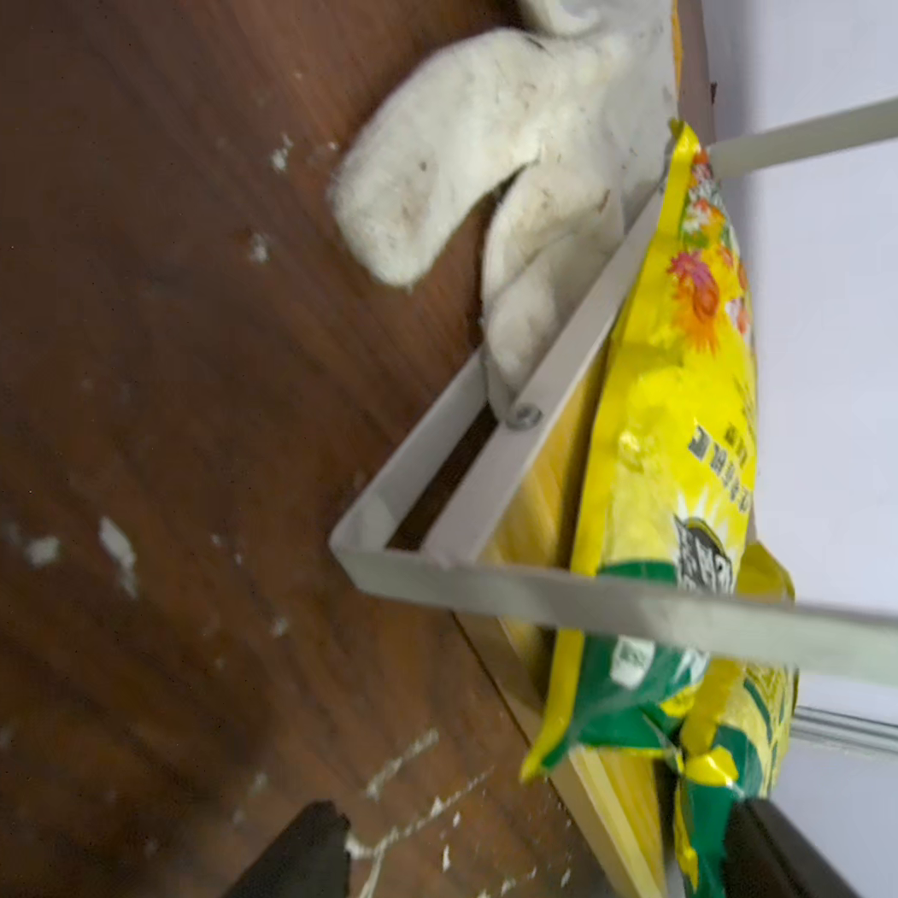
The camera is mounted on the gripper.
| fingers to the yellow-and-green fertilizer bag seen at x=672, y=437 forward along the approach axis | 6 centimetres |
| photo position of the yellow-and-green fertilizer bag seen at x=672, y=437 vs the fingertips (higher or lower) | Higher |
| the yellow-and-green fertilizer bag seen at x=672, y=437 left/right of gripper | Right |
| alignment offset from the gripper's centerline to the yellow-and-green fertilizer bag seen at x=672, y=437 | Right by 3 centimetres, then up by 4 centimetres |
